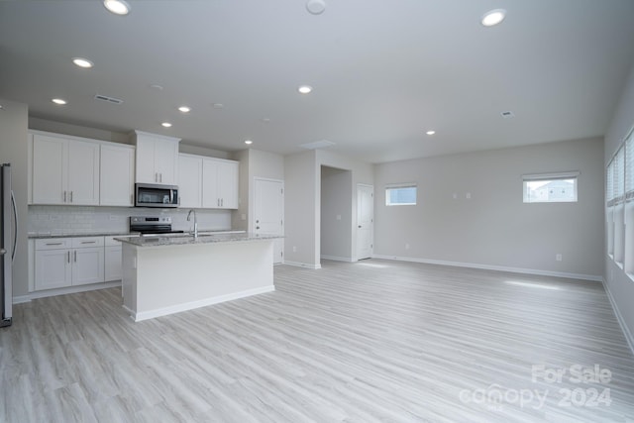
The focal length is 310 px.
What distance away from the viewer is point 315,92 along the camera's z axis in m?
3.73

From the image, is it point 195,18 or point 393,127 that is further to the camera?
point 393,127

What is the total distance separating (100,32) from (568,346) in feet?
16.2

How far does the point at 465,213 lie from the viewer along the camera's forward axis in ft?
23.8

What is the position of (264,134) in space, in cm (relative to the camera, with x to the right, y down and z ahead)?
(-97, -142, 567)

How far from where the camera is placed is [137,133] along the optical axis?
5.45 metres

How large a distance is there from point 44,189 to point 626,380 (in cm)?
693

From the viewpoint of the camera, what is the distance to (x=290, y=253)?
7441mm

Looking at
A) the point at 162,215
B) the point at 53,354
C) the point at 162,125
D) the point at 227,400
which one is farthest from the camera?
the point at 162,215

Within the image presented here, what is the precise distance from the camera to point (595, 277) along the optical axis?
18.9ft

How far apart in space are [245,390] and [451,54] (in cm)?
326

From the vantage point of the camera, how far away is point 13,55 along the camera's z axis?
290 centimetres

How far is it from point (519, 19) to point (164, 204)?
5683mm

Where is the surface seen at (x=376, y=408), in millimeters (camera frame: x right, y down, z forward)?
(374, 1229, 1928)

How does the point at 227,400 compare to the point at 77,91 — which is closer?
the point at 227,400

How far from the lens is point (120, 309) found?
12.9ft

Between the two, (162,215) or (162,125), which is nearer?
(162,125)

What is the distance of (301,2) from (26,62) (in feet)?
9.48

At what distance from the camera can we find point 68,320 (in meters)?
3.50

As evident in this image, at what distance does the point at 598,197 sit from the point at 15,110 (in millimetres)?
9463

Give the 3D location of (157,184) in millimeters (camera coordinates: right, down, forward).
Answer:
(-2940, -492, 5684)

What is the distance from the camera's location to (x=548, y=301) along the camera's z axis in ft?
14.2

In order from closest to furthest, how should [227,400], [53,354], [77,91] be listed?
1. [227,400]
2. [53,354]
3. [77,91]
